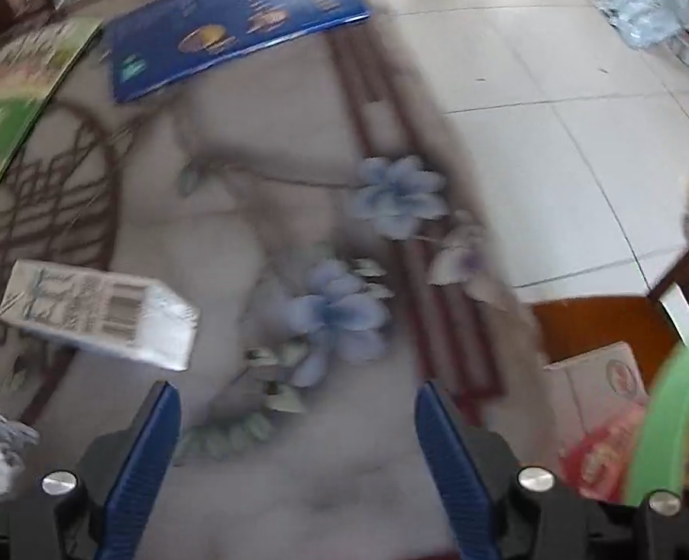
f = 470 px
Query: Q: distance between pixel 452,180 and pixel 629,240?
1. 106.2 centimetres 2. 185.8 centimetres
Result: 1
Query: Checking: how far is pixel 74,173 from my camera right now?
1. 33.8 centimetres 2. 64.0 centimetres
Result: 1
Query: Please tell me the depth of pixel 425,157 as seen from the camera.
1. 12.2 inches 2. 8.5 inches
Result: 1
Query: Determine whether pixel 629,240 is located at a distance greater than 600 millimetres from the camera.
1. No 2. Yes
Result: 2
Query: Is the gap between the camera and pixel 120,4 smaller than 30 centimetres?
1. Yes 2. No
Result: 2
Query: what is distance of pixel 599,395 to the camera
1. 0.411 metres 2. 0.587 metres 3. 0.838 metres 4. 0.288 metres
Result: 1
